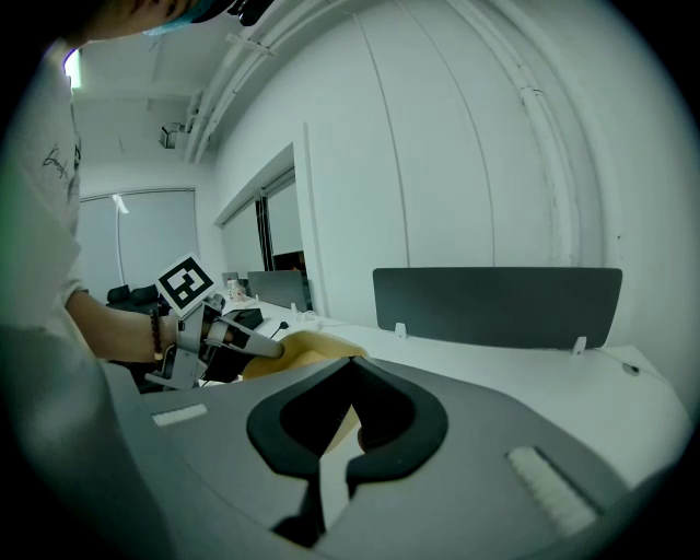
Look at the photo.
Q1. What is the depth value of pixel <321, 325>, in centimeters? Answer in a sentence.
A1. From the lens, pixel <321, 325> is about 74.3 cm away.

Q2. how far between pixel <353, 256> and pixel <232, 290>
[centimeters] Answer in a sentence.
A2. The 3D distance between pixel <353, 256> and pixel <232, 290> comes to 99.0 cm.

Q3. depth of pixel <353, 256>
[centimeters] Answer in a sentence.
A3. Along the camera's viewing axis, pixel <353, 256> is 74.7 cm out.

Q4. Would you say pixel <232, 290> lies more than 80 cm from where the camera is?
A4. Yes.

